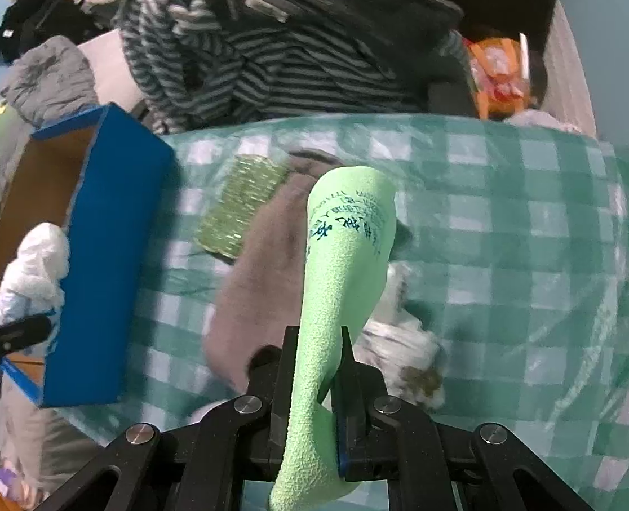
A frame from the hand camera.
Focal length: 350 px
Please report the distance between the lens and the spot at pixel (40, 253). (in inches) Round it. 7
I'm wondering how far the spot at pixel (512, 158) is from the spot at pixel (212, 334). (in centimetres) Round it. 30
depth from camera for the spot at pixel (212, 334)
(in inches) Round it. 11
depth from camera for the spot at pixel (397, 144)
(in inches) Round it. 12
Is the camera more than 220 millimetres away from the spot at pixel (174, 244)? Yep
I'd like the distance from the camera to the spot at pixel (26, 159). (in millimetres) 357
